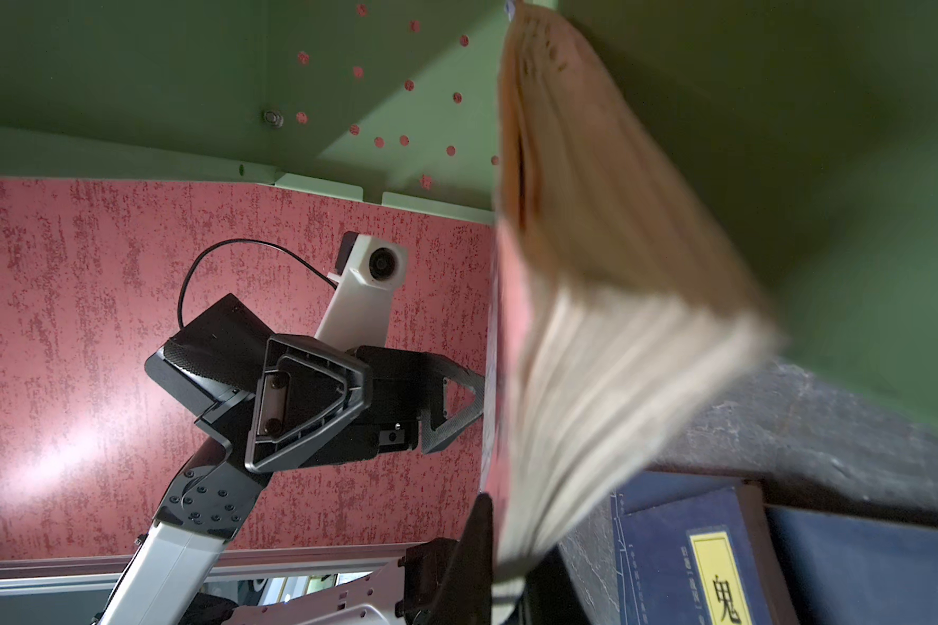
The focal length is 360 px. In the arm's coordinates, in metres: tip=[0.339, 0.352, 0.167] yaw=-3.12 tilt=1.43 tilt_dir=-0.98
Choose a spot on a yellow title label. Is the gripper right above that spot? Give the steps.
Yellow title label: pixel (714, 551)
Going straight down, the gripper lands at: (883, 522)
Offset right in the picture: about -0.066 m
Offset up in the picture: about -0.011 m
Picture right, in the arm's axes = (cos(yaw), sin(yaw)) = (cos(-3.12), sin(-3.12)) = (-1.000, -0.022)
Picture up, in the arm's axes = (-sin(yaw), cos(yaw)) = (0.022, -1.000)
Move = offset right * picture right + offset up * picture up = -0.066 * (-1.000, -0.022) + (-0.011) * (0.022, -1.000) = (0.066, 0.012) m
Goal = tip + move = (0.339, 0.352) + (0.066, 0.012) = (0.405, 0.364) m
Distance to move = sqrt(0.066^2 + 0.012^2) = 0.067 m
Lined up (within 0.02 m)? 0.067 >= 0.02, so no
